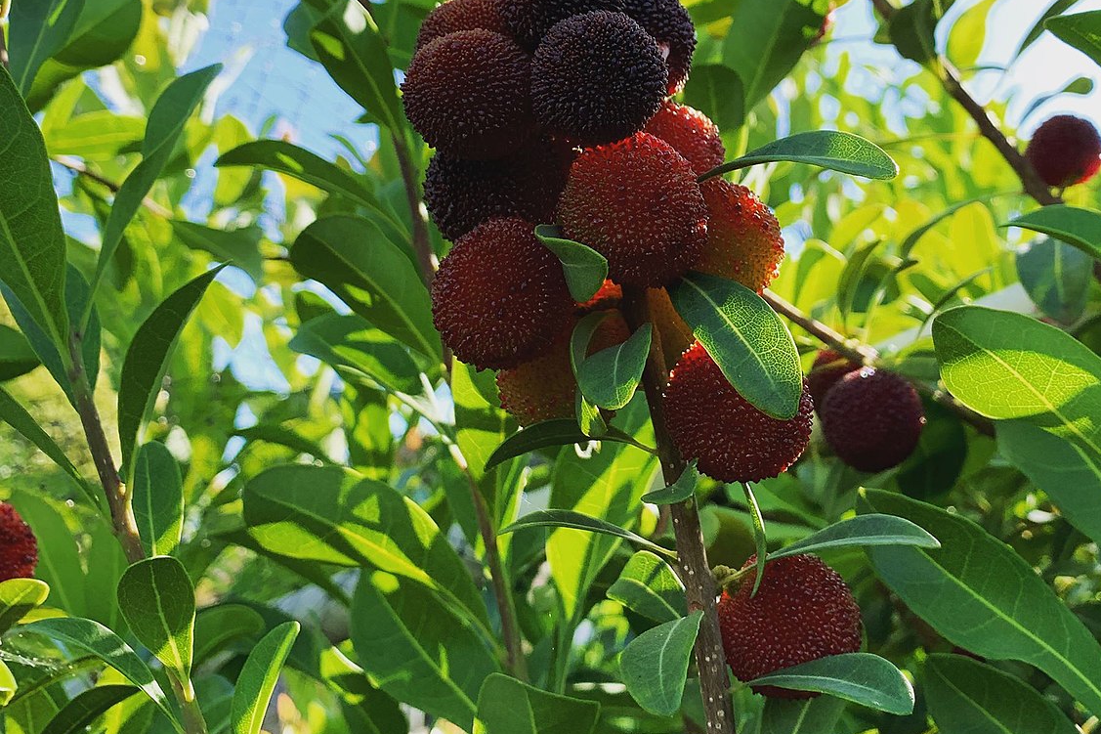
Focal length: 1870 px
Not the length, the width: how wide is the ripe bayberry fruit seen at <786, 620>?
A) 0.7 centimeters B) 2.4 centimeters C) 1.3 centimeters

B

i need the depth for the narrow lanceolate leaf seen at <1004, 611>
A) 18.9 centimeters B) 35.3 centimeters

B

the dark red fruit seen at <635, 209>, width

2.6 centimeters

